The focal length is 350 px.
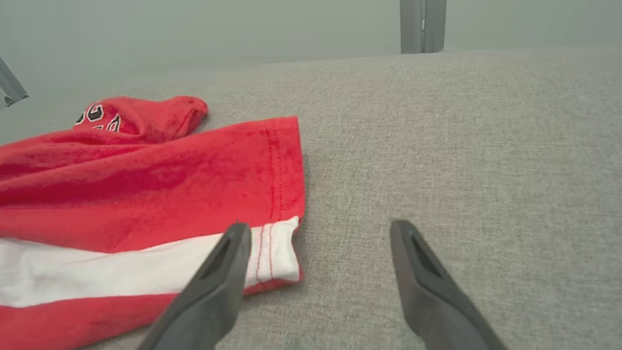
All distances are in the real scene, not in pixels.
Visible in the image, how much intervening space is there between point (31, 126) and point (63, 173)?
25.7 centimetres

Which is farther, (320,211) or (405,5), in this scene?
(405,5)

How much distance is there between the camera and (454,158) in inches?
7.91

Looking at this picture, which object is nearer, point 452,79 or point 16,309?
point 16,309

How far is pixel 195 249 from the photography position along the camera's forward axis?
6.50 inches

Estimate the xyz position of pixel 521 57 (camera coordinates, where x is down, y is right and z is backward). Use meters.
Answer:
(-0.098, 0.176, -0.301)

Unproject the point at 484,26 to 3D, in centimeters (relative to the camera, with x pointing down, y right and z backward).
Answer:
(-24.2, 28.5, -59.5)

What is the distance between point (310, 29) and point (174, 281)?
604 mm

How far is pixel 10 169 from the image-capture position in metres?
0.20

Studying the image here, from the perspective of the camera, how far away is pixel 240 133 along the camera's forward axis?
0.20m

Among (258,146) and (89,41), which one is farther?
(89,41)

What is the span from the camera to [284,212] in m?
0.18

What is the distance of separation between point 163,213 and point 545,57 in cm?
31.4

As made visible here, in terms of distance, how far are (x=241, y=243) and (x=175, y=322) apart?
0.03m

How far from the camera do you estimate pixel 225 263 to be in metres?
0.09

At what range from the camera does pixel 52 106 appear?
0.42 m

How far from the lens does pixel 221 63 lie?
75.7 cm

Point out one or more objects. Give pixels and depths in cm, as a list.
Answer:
- garment [63, 233]: 18.3 cm
- leg hem [278, 247]: 14.6 cm
